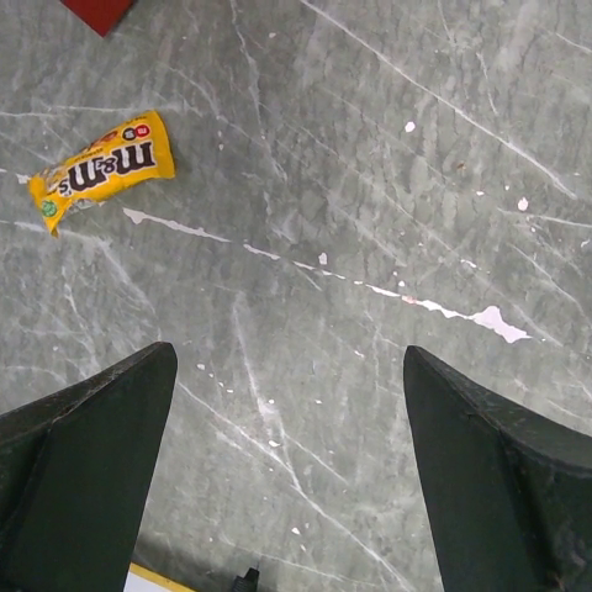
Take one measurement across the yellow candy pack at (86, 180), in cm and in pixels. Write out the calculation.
True size ≈ 12.1 cm
Edge pixels: (37, 205), (168, 140)
Size in the image = √((168 - 37)² + (205 - 140)²) = 146 px
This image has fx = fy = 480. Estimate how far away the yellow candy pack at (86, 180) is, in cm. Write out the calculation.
Depth = focal length × true size / size in the image = 480 × 12.1 / 146 = 39.8 cm
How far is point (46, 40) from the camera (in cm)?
42.1
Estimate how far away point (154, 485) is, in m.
0.393
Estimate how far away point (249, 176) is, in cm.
37.3
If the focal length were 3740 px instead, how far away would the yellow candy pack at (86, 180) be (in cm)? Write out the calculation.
Depth = focal length × true size / size in the image = 3740 × 12.1 / 146 = 310.0 cm
